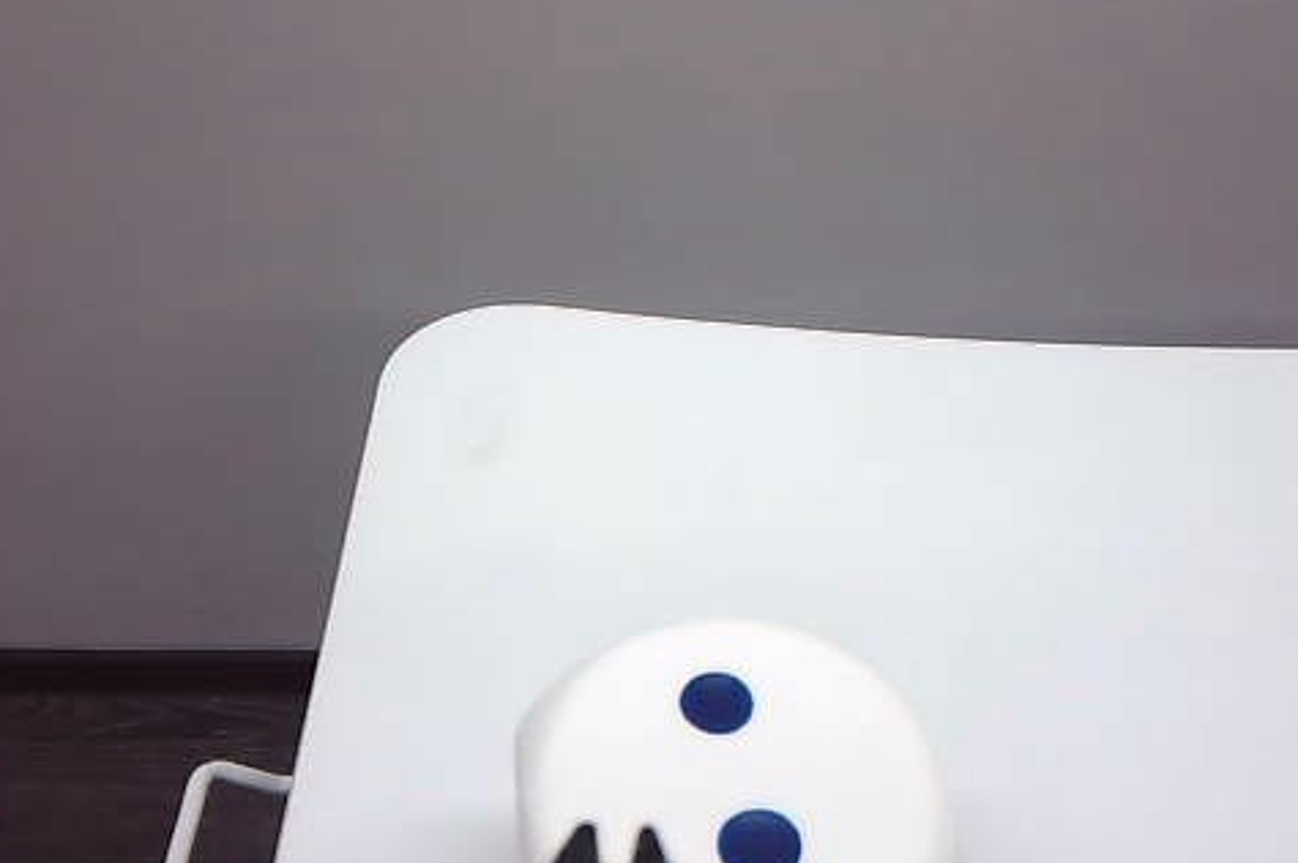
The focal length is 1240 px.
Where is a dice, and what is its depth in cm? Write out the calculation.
Position in the image: (832, 768)
Endpoints: (520, 824), (952, 824)
Apparent span = 952 − 520 = 432 px
Real span ≈ 7.9 cm
Distance from the camera = focal length × real span ÷ apparent span = 1240 × 7.9 ÷ 432 = 22.7 cm
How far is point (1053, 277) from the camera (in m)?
0.895
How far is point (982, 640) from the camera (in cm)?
36.8
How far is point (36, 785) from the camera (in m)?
1.081
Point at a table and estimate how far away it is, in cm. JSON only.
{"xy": [1146, 593], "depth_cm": 38.8}
